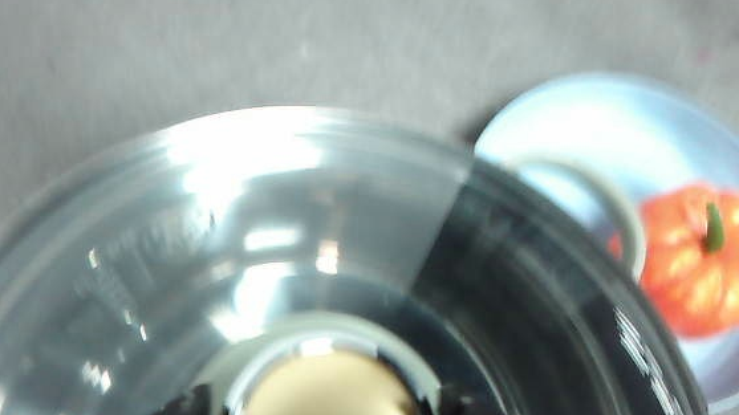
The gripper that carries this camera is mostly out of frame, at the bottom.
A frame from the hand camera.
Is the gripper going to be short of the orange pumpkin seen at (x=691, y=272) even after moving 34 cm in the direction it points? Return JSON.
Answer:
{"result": false}
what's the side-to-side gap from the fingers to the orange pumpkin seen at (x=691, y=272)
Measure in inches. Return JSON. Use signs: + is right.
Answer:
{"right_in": 7.5}
